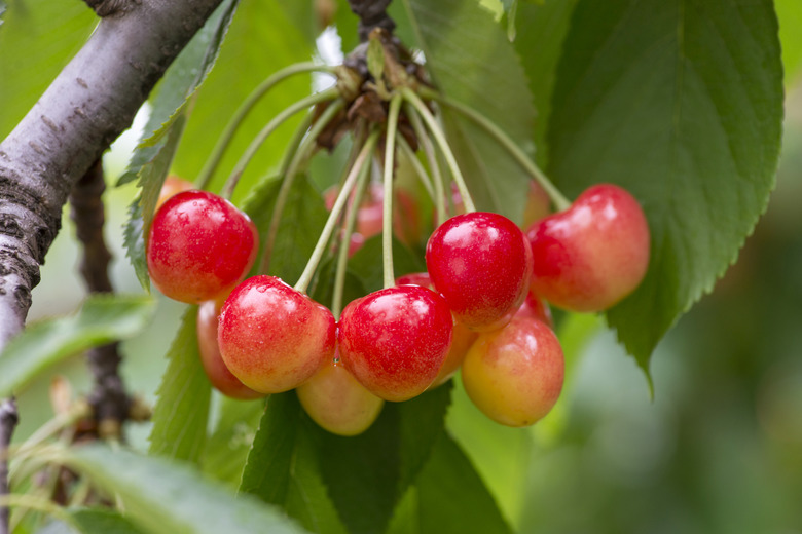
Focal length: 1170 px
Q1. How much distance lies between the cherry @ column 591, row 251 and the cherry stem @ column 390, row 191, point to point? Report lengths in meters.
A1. 0.043 meters.

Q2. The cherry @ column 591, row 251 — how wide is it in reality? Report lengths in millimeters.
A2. 22 millimeters.

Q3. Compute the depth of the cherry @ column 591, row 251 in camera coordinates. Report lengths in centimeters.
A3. 23.1 centimeters.

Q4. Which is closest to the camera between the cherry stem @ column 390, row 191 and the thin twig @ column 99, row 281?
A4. The cherry stem.

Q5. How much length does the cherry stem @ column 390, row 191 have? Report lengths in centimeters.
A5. 3.5 centimeters.

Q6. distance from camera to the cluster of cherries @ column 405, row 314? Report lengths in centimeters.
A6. 19.7 centimeters.

